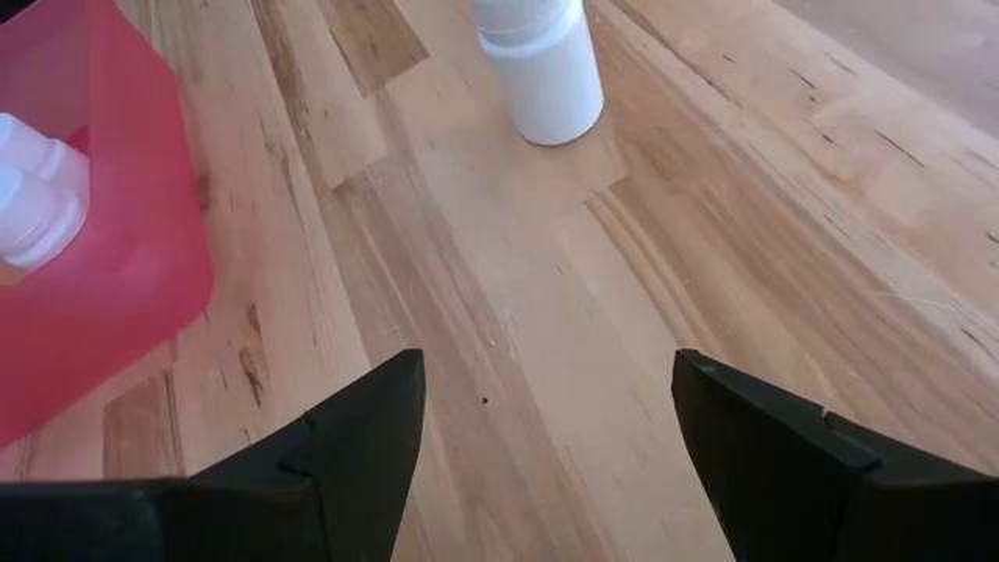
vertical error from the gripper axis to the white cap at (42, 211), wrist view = Up by 10 millimetres
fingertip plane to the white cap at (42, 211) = 110 millimetres
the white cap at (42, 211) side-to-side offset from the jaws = Left by 204 millimetres
